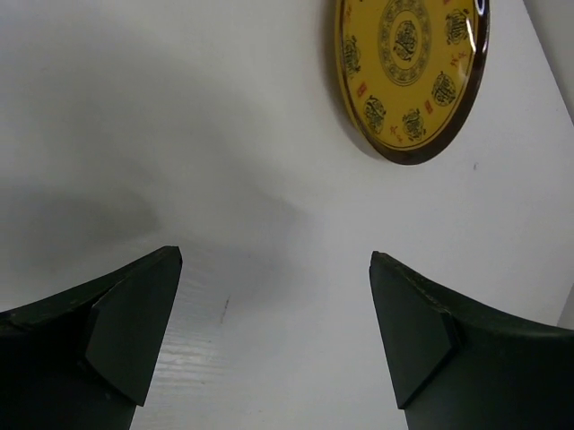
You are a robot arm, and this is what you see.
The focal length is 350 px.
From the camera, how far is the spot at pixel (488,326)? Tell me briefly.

Looking through the camera, the spot at pixel (488,326) is about 7 cm away.

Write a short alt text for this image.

Robot gripper over a pale surface with a decorated yellow plate partly in view.

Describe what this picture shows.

A round, dark-rimmed yellow plate with ornate patterns lies on a pale surface near the top of the view, with two black gripper fingers reaching in from the bottom corners.

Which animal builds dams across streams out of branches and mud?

Beavers build dams out of branches and mud.

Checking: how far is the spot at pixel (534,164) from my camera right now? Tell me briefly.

The estimated depth of the spot at pixel (534,164) from the camera is 41 cm.

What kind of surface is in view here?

It is a plain, smooth, whitish surface with soft shadows and a few small marks.

